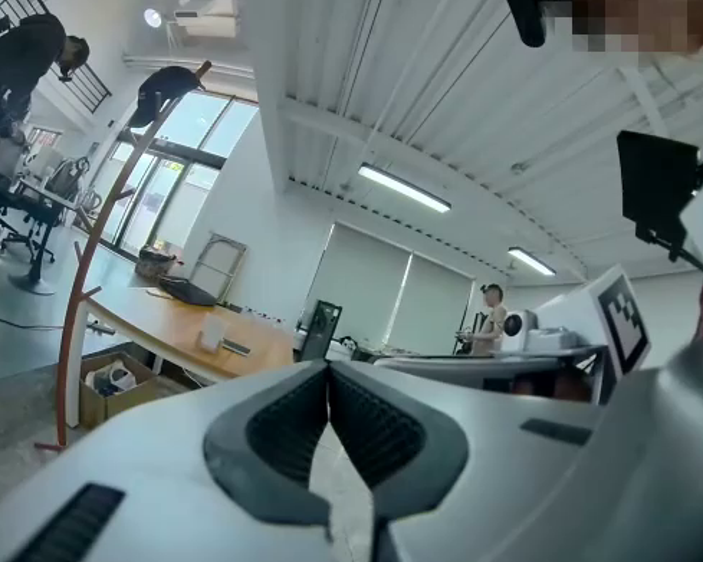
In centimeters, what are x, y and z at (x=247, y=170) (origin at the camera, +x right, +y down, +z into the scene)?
(-197.2, -211.1, 352.0)

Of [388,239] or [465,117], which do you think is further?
[388,239]

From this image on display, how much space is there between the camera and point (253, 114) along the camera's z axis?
382.2cm

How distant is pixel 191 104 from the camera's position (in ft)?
11.086

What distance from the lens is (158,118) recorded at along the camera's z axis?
396 millimetres

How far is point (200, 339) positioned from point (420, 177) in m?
2.846

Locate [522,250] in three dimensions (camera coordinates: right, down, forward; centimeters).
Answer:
(253.5, -37.3, 280.1)

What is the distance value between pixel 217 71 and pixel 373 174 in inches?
195.14

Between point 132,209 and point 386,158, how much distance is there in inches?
205.84

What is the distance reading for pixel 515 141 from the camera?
1.547 m

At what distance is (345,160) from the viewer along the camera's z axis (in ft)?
8.820

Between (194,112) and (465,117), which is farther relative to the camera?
(194,112)

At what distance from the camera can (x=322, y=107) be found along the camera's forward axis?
1856 mm

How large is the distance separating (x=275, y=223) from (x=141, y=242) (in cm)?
303.3

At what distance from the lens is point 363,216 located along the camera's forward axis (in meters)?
4.063

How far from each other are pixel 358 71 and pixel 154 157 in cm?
499.0

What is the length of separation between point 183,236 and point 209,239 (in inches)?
31.60

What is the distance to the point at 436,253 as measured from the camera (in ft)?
14.524

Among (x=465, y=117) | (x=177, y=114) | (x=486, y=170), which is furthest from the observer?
(x=177, y=114)

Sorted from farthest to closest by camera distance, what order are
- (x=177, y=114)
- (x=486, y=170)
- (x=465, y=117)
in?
(x=177, y=114) > (x=486, y=170) > (x=465, y=117)

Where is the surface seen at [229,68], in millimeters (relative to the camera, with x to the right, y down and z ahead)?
(-2640, -4728, 2989)

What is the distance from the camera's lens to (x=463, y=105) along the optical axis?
4.581 feet

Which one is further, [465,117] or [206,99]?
[206,99]
